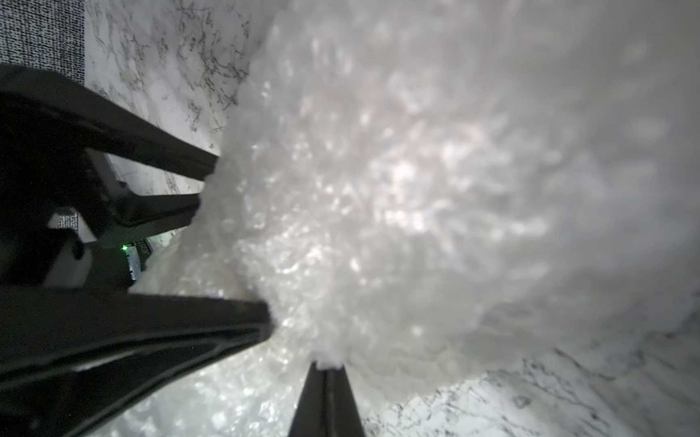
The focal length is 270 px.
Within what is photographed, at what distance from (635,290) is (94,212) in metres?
0.18

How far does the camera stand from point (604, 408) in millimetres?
87

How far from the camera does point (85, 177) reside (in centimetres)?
9.0

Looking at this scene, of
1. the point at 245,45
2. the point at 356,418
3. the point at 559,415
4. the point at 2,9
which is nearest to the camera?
the point at 356,418

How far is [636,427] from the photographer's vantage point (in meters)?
0.08

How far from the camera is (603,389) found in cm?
8.7

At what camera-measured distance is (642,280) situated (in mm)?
78

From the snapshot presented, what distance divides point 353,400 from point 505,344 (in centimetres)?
5.4

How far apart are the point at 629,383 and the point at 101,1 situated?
515mm

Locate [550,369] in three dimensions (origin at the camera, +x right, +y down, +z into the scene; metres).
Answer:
(0.064, 0.045, 0.093)

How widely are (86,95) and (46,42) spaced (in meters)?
0.50

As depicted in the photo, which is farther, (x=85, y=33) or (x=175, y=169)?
(x=85, y=33)

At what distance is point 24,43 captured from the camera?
0.35m

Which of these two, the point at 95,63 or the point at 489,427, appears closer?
the point at 489,427

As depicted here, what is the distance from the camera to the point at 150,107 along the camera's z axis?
0.25m

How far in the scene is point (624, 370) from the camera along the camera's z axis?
8.4cm

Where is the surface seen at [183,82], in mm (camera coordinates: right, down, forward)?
(-133, -101, 209)

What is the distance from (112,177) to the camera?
9.9cm

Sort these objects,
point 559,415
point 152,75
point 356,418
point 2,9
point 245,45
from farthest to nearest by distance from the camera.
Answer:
point 2,9
point 152,75
point 245,45
point 559,415
point 356,418

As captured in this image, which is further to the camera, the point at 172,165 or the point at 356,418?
the point at 172,165

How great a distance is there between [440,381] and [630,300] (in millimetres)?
61

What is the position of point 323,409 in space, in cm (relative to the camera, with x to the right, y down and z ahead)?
(-0.7, 4.6, 7.0)

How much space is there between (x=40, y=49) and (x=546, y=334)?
638 mm
